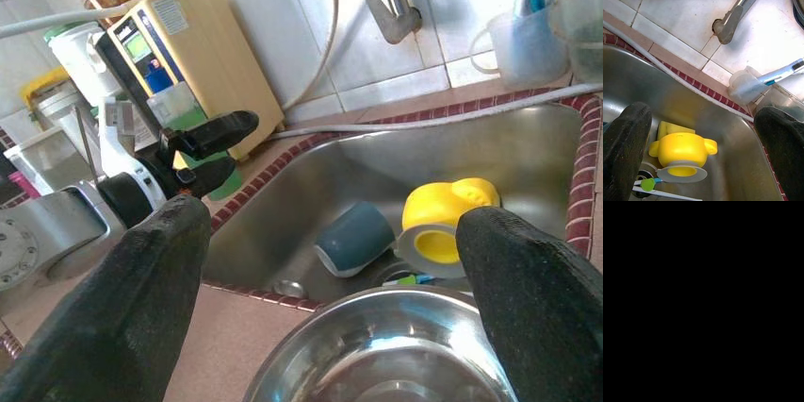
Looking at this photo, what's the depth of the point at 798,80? 472 mm.
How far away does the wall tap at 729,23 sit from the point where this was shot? 300 mm.
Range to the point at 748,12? 358 mm.
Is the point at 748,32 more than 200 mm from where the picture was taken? Yes.
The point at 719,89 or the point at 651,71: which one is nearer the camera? The point at 651,71.
